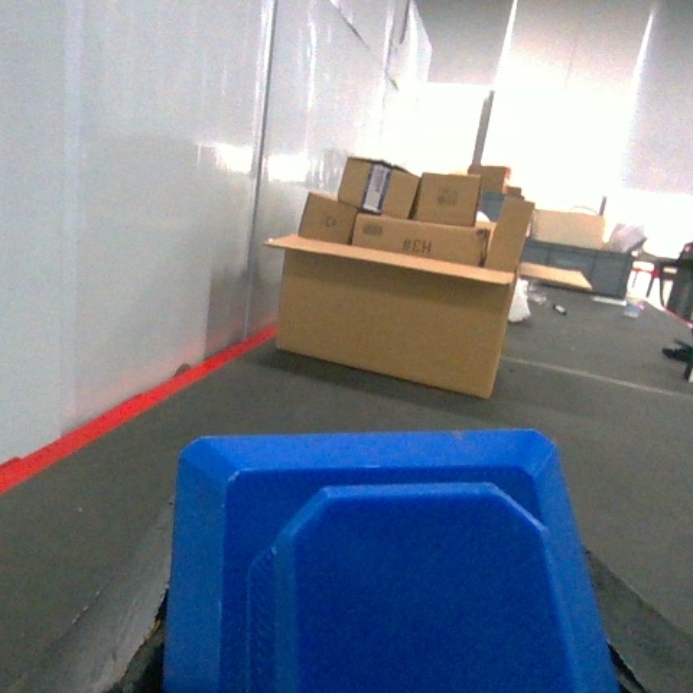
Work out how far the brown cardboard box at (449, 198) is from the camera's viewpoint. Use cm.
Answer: 114.5
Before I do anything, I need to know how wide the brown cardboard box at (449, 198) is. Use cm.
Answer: 12.0
